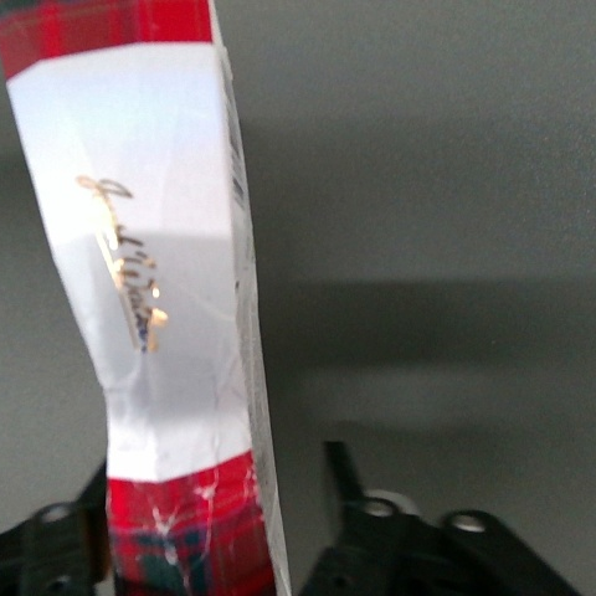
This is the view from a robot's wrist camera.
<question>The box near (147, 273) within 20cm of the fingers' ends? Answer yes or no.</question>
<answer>yes</answer>
